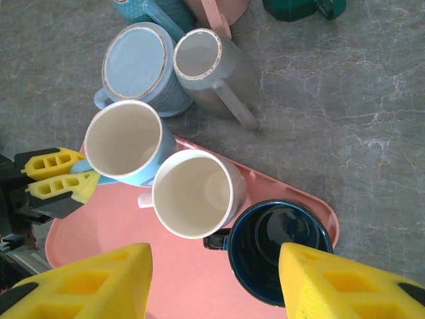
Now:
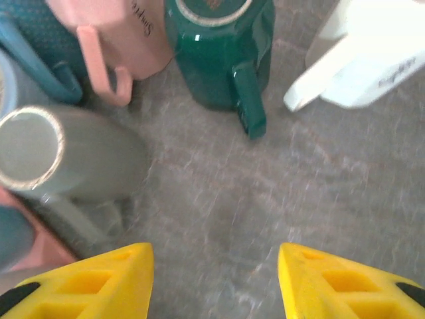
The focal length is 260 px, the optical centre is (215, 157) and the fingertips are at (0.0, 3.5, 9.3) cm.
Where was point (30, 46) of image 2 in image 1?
[168, 16]
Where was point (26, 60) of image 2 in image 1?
[167, 24]
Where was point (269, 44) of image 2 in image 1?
out of view
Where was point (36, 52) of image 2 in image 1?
[172, 19]
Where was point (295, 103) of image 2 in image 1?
out of view
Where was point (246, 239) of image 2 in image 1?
[357, 99]
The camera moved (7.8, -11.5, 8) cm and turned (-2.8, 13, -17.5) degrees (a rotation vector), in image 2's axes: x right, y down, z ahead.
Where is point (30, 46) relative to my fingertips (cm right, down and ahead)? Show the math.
Same point in image 1: (168, 16)
Lens distortion: small
With the camera's turn undone = (168, 16) rotated by (2.8, -13, 17.5) degrees = (154, -26)
Shift in x = 154 - 30 = 124 px
Pixels from centre = 154 - 215 = -61 px
Depth = (focal length * move right - pixels from centre * move ahead) / shift = (260 * 7.8 - (-61) * 8) / 124 = (2028 - (-488)) / 124 = 2516 / 124 = 20.3 cm
Right of the camera: about -14.6 cm
Down from the camera: about -8.8 cm
From the fingertips = (right, down, depth) - fingertips = (-14.6, -8.8, 20.3) - (0.0, 3.5, 9.3) = (-14.6, -12.3, 11.0) cm
Between the fingers? no
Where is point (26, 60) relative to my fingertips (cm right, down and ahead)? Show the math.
Same point in image 1: (167, 24)
Lens distortion: small
With the camera's turn undone = (167, 24) rotated by (2.8, -13, 17.5) degrees = (150, -18)
Shift in x = 150 - 26 = 124 px
Pixels from centre = 150 - 215 = -65 px
Depth = (focal length * move right - pixels from centre * move ahead) / shift = (260 * 7.8 - (-65) * 8) / 124 = (2028 - (-520)) / 124 = 2548 / 124 = 20.5 cm
Right of the camera: about -15.0 cm
Down from the camera: about -7.8 cm
From the fingertips = (right, down, depth) - fingertips = (-15.0, -7.8, 20.5) - (0.0, 3.5, 9.3) = (-15.0, -11.3, 11.2) cm
Between the fingers? no
